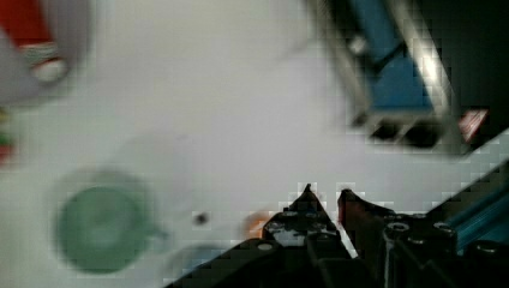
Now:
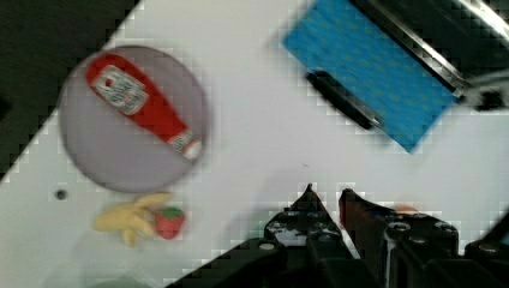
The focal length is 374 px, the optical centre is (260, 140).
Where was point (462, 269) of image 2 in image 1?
on the gripper
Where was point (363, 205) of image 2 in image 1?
on the gripper
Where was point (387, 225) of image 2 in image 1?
on the gripper
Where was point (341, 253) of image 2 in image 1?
on the gripper
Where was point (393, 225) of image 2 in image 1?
on the gripper
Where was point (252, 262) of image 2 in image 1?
on the gripper
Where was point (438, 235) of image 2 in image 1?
on the gripper
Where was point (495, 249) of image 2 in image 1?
on the gripper
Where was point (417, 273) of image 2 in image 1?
on the gripper
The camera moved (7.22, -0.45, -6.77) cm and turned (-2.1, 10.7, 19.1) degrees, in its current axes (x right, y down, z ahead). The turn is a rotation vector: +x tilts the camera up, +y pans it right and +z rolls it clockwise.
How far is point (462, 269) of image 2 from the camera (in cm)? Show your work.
Same point in image 1: it moves with the camera, so can't triangulate
Estimated depth ~ 8.8 cm
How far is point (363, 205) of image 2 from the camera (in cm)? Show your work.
Same point in image 1: it moves with the camera, so can't triangulate
Estimated depth ~ 15.1 cm
